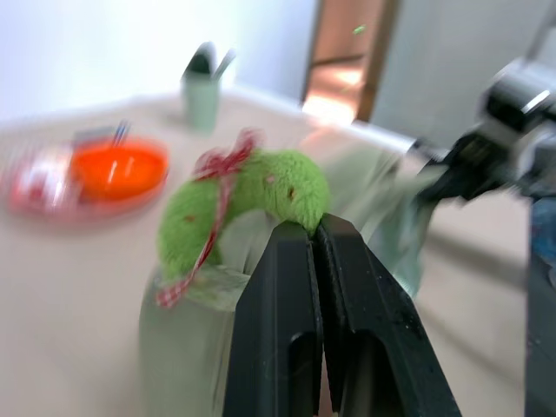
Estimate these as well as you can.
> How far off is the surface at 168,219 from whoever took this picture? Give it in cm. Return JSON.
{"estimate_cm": 13.1}
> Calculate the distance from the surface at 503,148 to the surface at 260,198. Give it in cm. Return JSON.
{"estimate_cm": 26.0}
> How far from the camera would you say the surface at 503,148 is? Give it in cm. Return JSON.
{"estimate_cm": 27.8}
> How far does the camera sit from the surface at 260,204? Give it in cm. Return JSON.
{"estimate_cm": 10.8}
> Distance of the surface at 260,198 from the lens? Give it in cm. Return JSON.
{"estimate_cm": 10.8}
